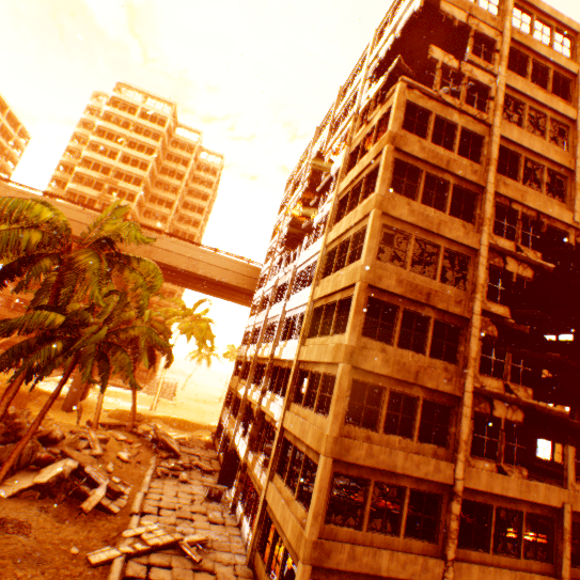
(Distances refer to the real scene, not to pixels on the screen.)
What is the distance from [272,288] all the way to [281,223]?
368 inches

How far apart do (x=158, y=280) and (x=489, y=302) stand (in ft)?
45.8

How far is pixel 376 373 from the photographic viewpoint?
1219 cm

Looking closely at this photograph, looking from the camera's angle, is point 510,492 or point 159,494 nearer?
point 510,492

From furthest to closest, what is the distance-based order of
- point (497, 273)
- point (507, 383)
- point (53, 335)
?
point (497, 273), point (507, 383), point (53, 335)

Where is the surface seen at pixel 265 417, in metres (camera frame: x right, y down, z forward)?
(-1.39, 7.07, 19.16)

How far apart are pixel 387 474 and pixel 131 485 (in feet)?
48.6

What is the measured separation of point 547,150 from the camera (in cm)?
1668

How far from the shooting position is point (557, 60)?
18.2 m

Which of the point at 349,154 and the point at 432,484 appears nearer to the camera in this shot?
the point at 432,484

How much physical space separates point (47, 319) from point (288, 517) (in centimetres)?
1023

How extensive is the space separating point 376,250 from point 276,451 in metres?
9.84

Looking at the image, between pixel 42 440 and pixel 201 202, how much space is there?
56039 millimetres

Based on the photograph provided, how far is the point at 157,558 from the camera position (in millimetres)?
13105

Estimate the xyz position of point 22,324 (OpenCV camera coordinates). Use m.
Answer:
(-7.50, 0.95, 9.45)

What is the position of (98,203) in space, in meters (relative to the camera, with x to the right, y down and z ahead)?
(-30.17, -13.68, 53.01)

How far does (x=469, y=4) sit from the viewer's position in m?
16.9

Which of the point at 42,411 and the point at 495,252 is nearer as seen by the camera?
the point at 42,411

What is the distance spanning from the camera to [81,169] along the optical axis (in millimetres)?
53053

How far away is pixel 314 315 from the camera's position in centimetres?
1672

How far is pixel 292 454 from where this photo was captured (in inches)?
548

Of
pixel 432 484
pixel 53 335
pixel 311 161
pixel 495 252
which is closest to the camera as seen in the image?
pixel 53 335

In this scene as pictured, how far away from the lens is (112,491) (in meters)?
16.4
